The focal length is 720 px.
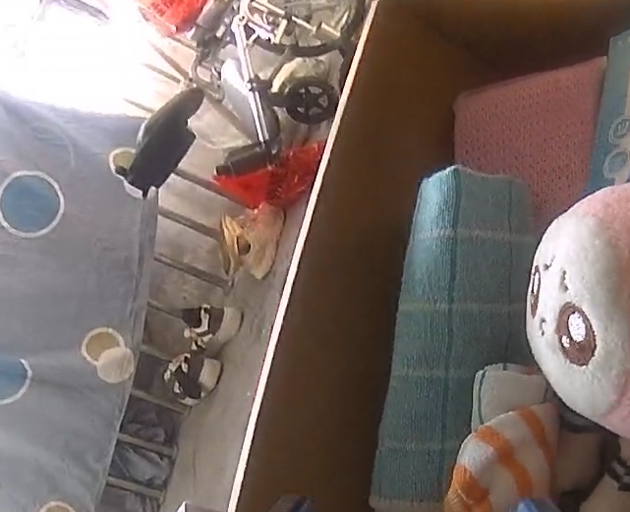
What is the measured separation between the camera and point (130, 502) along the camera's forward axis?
7.796ft

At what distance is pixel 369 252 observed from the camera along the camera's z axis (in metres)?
0.367

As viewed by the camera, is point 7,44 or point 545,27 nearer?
point 545,27

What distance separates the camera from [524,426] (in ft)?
0.877

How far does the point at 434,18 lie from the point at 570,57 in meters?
0.086

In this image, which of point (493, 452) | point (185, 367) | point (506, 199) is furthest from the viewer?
point (185, 367)

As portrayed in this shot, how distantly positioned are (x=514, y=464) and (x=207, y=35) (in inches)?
83.07

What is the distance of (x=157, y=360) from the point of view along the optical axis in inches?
97.79

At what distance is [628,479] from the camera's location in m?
0.249

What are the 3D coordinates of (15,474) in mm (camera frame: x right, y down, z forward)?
(-990, 674, 2174)

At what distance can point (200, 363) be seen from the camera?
2.413 meters

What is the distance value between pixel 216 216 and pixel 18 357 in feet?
2.792

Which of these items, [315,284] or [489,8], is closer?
[315,284]

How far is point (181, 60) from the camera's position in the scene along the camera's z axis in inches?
97.02

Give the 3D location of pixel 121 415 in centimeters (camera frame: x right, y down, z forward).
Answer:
(-65.6, 51.6, 236.3)

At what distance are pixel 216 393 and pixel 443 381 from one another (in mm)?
2101

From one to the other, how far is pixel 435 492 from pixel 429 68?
25.1 cm

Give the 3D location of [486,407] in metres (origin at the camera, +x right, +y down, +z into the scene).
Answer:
(0.067, 0.059, 0.279)

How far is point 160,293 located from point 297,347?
7.416 ft

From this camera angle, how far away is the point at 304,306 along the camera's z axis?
1.126ft

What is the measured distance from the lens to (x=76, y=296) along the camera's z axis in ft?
7.738

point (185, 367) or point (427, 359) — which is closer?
point (427, 359)

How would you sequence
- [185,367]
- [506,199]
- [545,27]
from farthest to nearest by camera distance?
[185,367]
[545,27]
[506,199]
